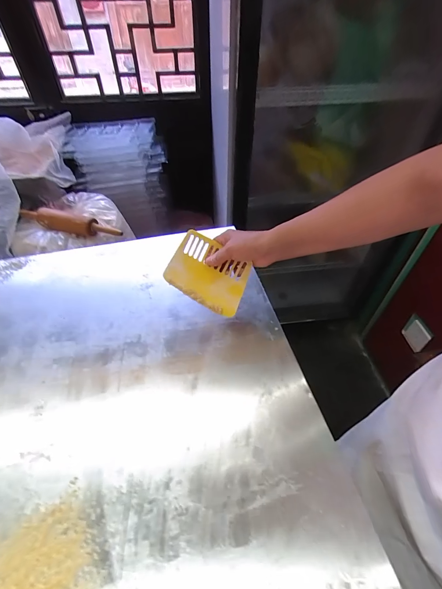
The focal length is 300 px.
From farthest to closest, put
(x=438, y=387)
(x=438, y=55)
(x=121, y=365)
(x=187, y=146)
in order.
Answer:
(x=187, y=146) > (x=438, y=55) > (x=121, y=365) > (x=438, y=387)

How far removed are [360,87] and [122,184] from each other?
770 millimetres

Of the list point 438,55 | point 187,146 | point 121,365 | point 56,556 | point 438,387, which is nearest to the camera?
point 56,556

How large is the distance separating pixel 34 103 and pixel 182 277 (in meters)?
1.051

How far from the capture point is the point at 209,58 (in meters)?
1.122

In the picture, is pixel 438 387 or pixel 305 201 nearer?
pixel 438 387

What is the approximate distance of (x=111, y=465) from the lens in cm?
41.7

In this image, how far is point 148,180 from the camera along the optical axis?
1075mm

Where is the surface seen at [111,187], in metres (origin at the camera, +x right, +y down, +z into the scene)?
(-0.387, -0.378, 1.047)

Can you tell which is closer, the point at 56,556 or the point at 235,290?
the point at 56,556

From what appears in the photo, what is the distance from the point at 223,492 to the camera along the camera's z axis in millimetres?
394

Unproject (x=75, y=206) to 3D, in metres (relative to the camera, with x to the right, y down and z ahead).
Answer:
(-0.446, -0.271, 0.912)

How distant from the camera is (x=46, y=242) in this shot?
0.816 meters

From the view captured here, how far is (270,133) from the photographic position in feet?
2.805

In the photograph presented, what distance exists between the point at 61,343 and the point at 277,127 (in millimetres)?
787

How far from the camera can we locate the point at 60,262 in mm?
693

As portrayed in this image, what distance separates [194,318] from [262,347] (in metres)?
0.145

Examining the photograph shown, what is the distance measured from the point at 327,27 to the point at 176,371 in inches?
36.51

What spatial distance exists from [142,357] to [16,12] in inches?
46.76

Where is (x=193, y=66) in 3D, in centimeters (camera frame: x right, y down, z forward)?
(-10.7, -89.2, 116.0)

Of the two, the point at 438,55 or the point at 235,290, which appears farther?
the point at 438,55

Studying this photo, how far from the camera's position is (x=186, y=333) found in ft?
1.841

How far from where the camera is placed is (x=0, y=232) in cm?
79.4
